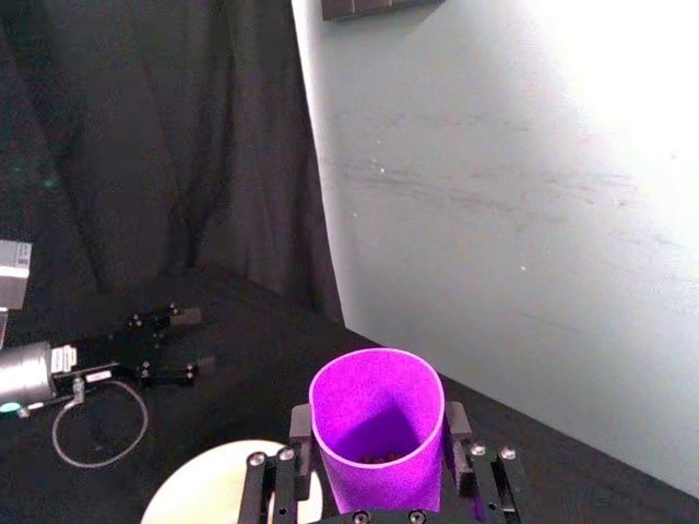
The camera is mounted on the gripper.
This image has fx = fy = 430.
**Question:** The point at (x=283, y=88) or the mung beans seen at (x=378, y=455), farther from camera?
**Answer:** The point at (x=283, y=88)

**Question:** I need to know which is nearer the camera, the point at (x=248, y=368) or the point at (x=286, y=294).
**Answer:** The point at (x=248, y=368)

**Question:** what depth is the point at (x=394, y=325) at
[cm]
**Answer:** ~104.8 centimeters

